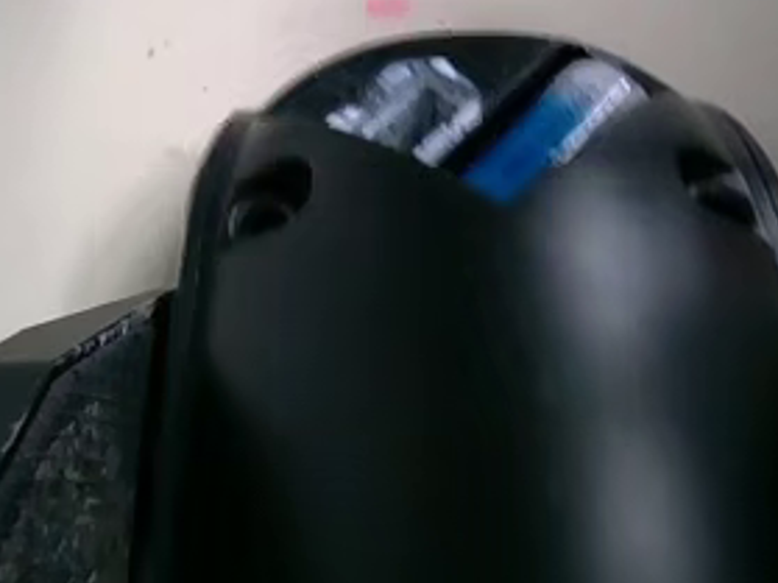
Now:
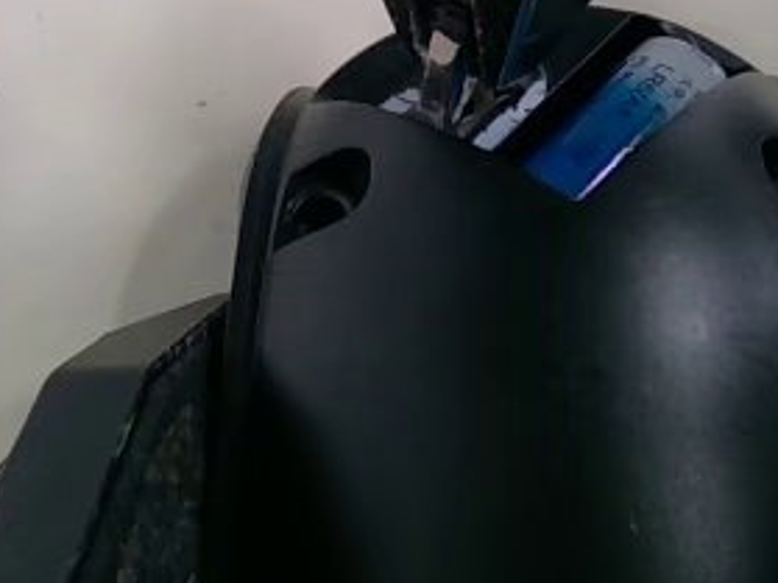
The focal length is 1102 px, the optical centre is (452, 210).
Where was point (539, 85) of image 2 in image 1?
moved
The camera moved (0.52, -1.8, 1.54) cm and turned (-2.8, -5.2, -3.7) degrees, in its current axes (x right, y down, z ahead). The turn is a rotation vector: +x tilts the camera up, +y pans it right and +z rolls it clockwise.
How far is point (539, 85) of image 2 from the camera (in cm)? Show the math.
Same point in image 1: it moved, so can't triangulate
Depth by eye ≈ 10.5 cm
